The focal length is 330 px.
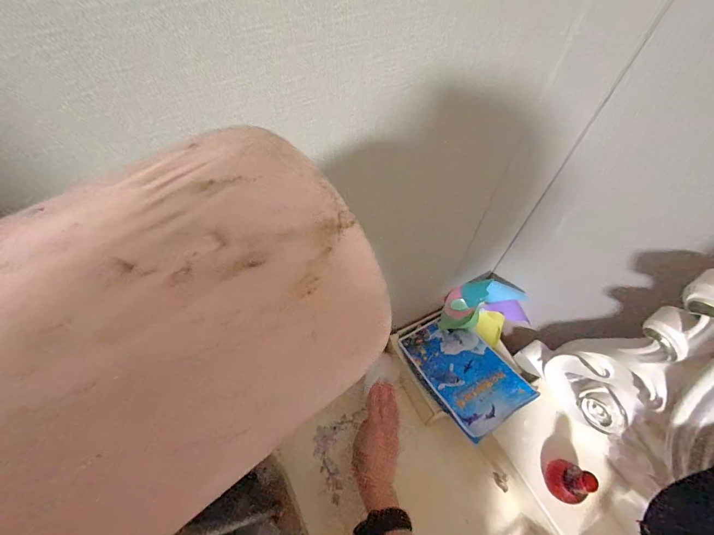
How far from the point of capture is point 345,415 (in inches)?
23.77

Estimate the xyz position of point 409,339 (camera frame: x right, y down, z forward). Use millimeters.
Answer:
(96, 133, 611)

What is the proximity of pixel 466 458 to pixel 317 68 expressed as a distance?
0.61 metres

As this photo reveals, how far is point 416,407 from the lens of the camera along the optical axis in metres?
0.61

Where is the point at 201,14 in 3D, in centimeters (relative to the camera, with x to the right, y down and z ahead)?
(-6.9, -11.2, 14.7)

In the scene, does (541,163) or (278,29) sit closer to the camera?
(278,29)

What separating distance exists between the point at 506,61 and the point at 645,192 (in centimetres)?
24.3

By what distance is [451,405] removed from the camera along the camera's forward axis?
53.4cm

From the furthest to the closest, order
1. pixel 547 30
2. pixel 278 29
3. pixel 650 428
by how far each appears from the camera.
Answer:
pixel 650 428
pixel 547 30
pixel 278 29

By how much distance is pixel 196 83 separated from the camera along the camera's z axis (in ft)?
0.55

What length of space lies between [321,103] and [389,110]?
0.196 ft

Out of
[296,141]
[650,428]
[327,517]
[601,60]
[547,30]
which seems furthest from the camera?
[327,517]

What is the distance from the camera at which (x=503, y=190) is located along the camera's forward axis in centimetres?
48.7

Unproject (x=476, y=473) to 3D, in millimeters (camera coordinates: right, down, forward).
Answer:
(196, 338, 547)

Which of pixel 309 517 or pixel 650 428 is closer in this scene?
pixel 650 428

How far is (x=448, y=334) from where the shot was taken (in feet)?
2.03

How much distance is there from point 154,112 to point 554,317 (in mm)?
591

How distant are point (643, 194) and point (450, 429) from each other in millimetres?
456

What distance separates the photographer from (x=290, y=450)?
0.57m

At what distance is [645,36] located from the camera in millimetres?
308

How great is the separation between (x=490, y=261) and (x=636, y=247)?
0.22m

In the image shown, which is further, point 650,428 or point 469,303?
point 469,303

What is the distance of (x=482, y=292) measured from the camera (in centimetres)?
60.4
